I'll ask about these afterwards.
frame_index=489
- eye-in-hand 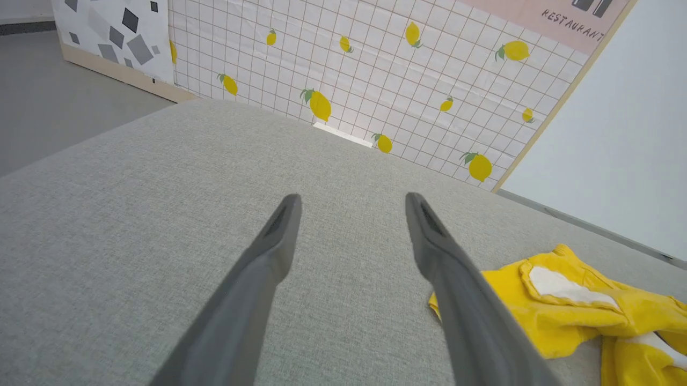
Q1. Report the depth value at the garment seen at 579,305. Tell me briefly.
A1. Its depth is about 201 mm.

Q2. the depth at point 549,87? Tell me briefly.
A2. Roughly 726 mm.

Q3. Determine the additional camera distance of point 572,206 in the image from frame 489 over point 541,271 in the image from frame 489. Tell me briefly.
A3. My estimate is 828 mm.

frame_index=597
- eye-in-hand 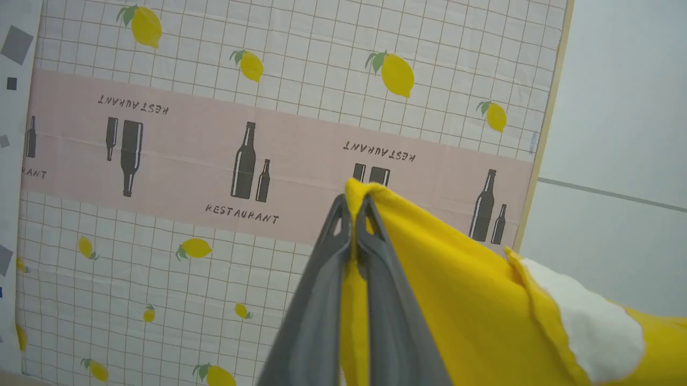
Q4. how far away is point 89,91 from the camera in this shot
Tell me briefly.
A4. About 577 mm from the camera.

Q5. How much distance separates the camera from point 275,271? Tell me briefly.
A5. 639 mm.

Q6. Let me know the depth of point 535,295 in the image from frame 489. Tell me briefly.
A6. Looks like 222 mm.

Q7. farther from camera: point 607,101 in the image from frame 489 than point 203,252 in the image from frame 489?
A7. Yes.

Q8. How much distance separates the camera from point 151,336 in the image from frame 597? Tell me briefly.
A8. Close to 645 mm.

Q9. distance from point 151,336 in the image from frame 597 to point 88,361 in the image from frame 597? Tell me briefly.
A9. Looks like 209 mm.

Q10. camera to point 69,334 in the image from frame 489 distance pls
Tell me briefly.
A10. It's roughly 133 mm from the lens.

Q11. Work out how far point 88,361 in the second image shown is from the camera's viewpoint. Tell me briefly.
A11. Point 88,361 in the second image shown sits about 648 mm away.

